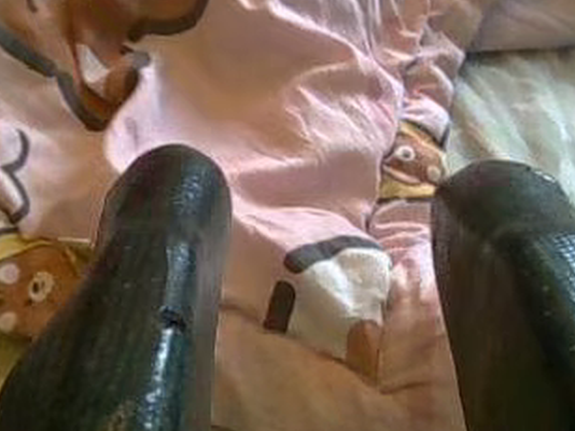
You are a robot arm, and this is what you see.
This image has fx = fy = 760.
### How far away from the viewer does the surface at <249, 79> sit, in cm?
It's about 43.0 centimetres away.

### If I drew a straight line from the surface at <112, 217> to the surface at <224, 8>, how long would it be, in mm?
roughly 369 millimetres

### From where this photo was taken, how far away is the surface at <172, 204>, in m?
I'd say 0.086 metres.

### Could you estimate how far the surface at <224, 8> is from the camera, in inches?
The camera is 17.1 inches from the surface at <224, 8>.

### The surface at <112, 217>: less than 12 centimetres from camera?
Yes

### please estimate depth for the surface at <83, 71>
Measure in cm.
Around 41.8 centimetres.

